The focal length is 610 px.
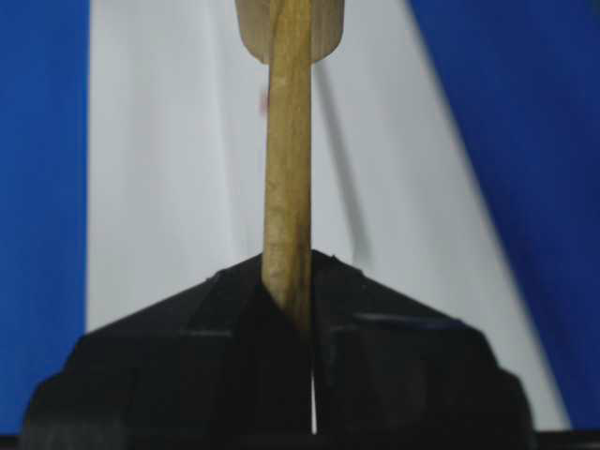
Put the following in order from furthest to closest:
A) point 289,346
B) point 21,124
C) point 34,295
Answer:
point 21,124 → point 34,295 → point 289,346

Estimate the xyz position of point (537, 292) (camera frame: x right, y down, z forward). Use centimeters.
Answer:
(12.7, 3.1, 32.0)

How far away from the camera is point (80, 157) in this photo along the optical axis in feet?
1.167

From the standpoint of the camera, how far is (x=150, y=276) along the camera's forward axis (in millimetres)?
317

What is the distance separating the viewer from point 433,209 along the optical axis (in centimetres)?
34.3

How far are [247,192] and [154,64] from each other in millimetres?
126

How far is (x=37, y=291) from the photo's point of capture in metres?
0.314

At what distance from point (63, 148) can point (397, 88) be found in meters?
0.209

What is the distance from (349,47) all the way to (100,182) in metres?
0.186

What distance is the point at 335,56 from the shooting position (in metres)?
0.403

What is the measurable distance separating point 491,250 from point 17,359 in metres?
0.251

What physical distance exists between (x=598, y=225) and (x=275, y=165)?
10.74 inches

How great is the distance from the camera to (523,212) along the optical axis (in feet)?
1.128

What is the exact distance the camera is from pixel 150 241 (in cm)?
32.8

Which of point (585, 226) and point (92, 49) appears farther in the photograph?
point (92, 49)

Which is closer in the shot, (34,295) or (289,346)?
(289,346)

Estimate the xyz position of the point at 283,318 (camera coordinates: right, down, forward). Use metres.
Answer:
(-0.002, 0.017, 0.121)

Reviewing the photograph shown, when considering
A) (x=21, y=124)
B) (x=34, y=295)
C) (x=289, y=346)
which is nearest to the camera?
(x=289, y=346)

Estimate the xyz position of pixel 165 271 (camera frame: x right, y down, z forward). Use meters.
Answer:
(-0.068, 0.020, 0.318)

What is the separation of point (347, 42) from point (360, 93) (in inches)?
1.83

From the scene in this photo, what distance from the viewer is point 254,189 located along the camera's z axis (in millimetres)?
330

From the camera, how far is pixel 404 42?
1.352ft

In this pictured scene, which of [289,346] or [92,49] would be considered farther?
[92,49]
